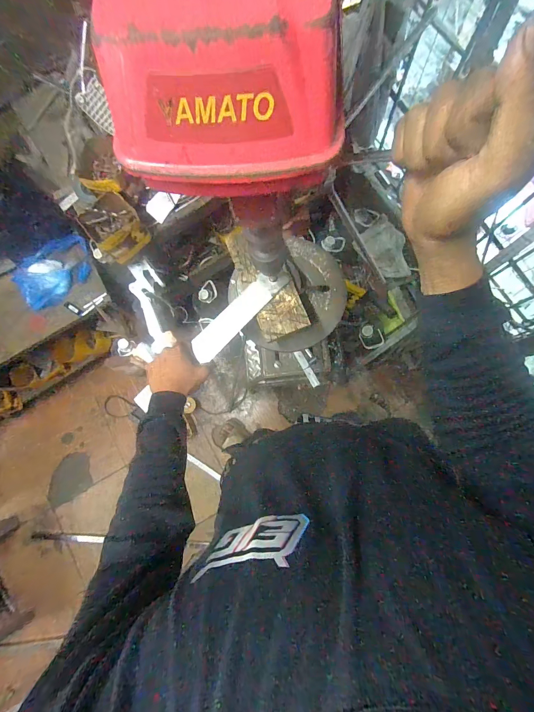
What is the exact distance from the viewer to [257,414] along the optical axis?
4.956 ft

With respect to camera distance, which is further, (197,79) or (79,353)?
(79,353)

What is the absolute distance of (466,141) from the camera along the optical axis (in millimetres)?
194

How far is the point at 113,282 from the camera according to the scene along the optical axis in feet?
3.968

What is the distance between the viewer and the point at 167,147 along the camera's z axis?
20.5cm

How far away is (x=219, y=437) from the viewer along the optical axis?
4.950 ft

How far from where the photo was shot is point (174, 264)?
1.162m

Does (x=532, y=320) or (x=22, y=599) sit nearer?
(x=532, y=320)

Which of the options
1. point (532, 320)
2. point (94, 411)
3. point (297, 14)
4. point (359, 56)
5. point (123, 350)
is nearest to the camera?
point (297, 14)

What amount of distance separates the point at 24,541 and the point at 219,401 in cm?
118.8

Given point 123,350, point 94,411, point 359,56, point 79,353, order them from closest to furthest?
point 359,56, point 123,350, point 79,353, point 94,411

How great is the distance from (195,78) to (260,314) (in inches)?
16.74

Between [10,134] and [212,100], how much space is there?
1.362 metres

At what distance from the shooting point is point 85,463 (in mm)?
1536

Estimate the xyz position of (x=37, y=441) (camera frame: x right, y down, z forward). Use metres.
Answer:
(-1.197, 0.447, 1.626)

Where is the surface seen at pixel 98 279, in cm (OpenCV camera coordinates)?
(-63.2, -28.5, 116.7)

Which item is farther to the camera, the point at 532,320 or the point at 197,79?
the point at 532,320

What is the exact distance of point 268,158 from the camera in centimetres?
20.6

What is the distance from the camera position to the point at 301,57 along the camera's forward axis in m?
0.169

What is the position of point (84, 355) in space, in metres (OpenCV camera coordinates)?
(-0.842, -0.001, 1.436)

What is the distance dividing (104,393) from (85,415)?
143 mm

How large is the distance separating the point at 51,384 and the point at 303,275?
1372mm

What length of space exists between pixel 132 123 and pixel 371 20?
814 millimetres
